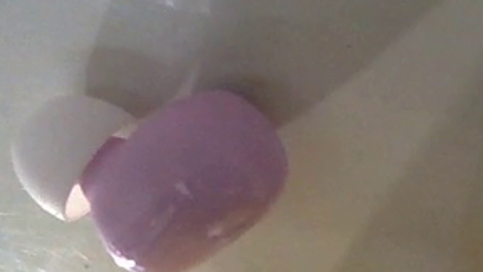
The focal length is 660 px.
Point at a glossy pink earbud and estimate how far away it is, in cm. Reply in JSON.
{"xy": [175, 182], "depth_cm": 5.9}
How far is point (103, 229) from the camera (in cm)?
6.2
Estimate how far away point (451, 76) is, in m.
0.060
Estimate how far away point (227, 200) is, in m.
0.060
